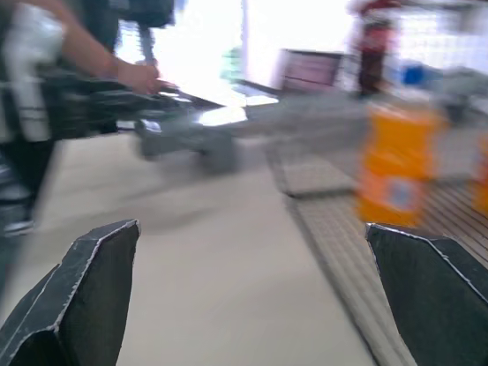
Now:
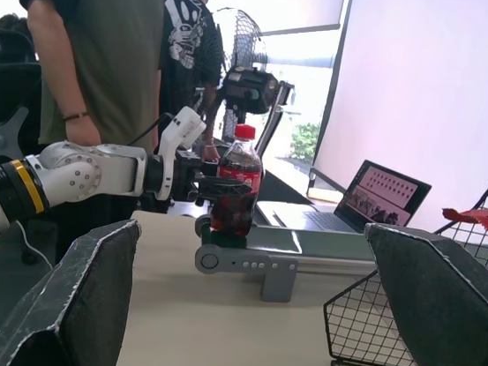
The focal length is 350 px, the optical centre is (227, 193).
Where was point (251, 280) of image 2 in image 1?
[196, 163]
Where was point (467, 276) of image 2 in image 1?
on the gripper
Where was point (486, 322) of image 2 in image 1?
on the gripper
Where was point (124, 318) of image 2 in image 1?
on the gripper
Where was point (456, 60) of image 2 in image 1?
out of view
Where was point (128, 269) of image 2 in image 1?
on the gripper
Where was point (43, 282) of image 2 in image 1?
on the gripper
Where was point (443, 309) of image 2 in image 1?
on the gripper
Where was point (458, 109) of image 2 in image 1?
out of view
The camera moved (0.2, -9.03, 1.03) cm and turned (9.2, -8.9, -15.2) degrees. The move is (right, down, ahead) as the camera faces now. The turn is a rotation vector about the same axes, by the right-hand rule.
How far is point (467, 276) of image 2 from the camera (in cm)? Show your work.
Same point in image 1: it moves with the camera, so can't triangulate
Estimated depth ≈ 6.7 cm
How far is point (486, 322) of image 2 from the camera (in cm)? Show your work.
Same point in image 1: it moves with the camera, so can't triangulate
Estimated depth ≈ 6.1 cm
